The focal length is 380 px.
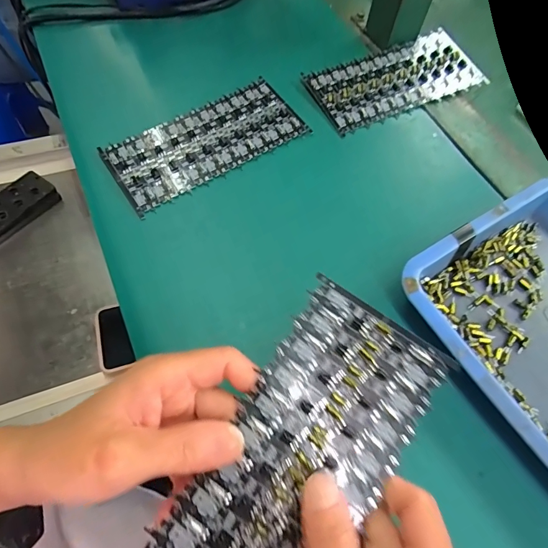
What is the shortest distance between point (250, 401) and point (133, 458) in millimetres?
54

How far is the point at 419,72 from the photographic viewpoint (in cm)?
37.1

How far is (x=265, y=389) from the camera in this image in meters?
0.18

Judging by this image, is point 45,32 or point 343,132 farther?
point 45,32

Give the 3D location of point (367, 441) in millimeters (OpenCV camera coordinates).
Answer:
(43, 77, 177)

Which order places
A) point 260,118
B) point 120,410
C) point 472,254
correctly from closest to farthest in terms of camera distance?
point 120,410 < point 472,254 < point 260,118

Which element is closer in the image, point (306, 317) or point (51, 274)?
point (306, 317)

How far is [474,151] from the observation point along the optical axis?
1.098ft

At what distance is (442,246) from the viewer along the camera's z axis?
25.7 centimetres

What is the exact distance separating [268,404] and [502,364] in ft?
0.53

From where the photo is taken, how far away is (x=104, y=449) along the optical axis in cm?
15.3

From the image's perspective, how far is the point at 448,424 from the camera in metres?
0.23

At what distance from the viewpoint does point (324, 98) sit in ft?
1.16

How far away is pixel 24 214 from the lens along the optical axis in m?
0.51

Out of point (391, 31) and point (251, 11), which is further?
point (251, 11)

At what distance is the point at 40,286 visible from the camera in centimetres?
47.6

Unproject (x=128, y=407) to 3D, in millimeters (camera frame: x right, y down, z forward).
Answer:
(-63, 58, 166)

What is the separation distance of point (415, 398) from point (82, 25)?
48.2 cm

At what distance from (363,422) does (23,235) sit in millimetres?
512

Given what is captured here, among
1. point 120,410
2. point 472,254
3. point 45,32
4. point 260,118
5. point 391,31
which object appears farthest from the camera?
point 45,32

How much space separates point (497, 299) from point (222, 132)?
253 mm

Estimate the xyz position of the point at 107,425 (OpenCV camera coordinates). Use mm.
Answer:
(-70, 64, 161)

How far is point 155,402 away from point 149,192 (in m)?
0.19
